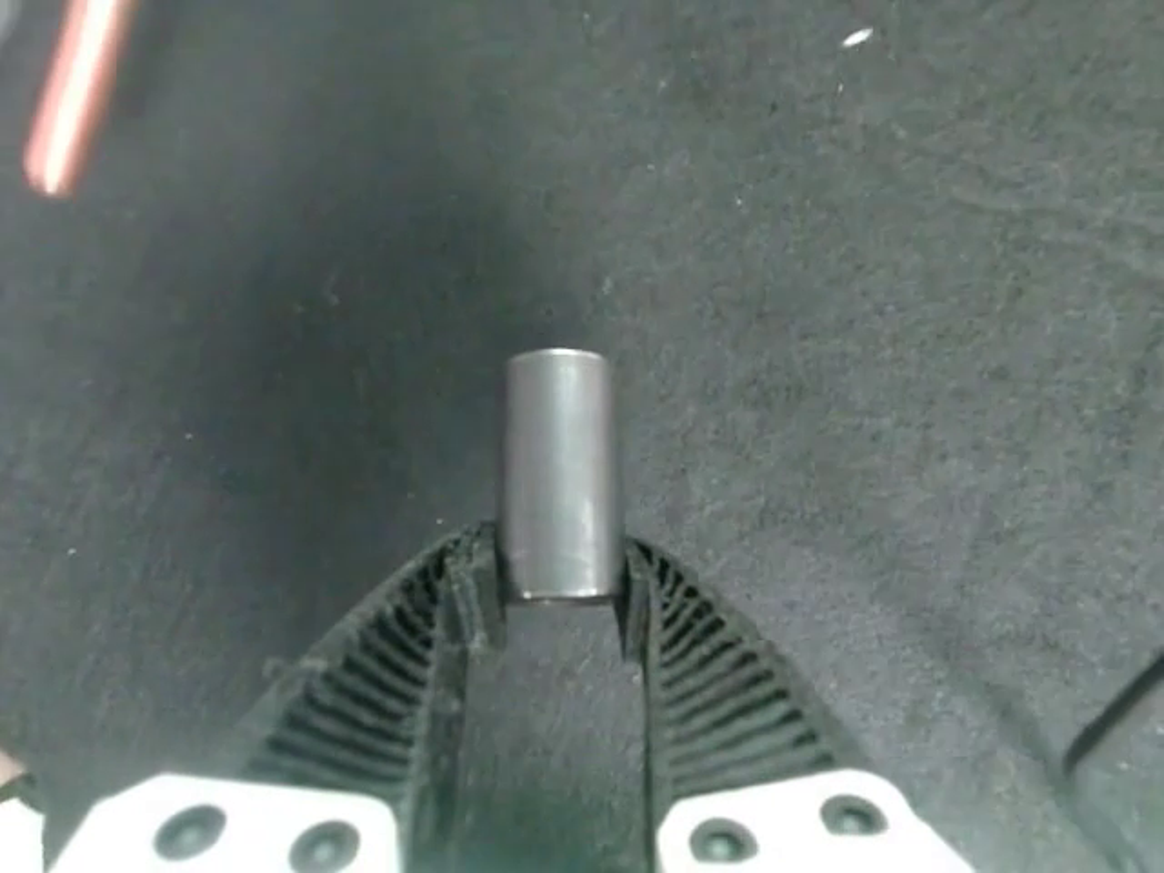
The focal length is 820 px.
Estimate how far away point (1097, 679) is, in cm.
16.8
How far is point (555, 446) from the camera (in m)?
0.126
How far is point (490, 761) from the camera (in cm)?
17.9
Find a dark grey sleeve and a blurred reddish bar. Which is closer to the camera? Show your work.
Dark grey sleeve: at (553, 466), depth ≈ 12.5 cm
Blurred reddish bar: at (73, 99), depth ≈ 19.8 cm
Comparison: 12.5 < 19.8
Closer: dark grey sleeve
